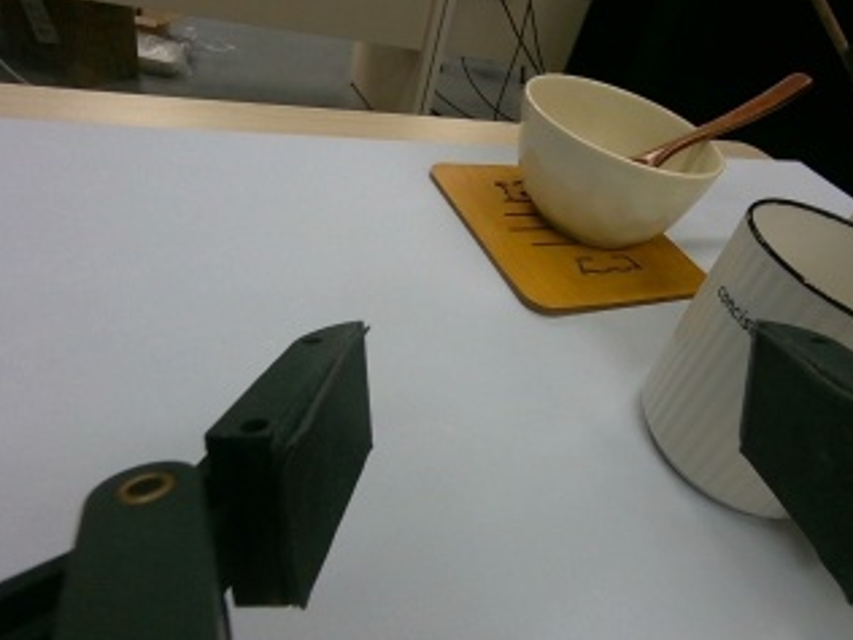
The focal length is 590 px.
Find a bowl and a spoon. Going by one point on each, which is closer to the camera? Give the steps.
Bowl: at (611, 201), depth ≈ 30.2 cm
Spoon: at (794, 85), depth ≈ 35.3 cm
Compare the depths: 30.2 < 35.3
Answer: bowl
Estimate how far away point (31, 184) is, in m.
0.244
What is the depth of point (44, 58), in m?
1.544
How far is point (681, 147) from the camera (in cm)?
34.6
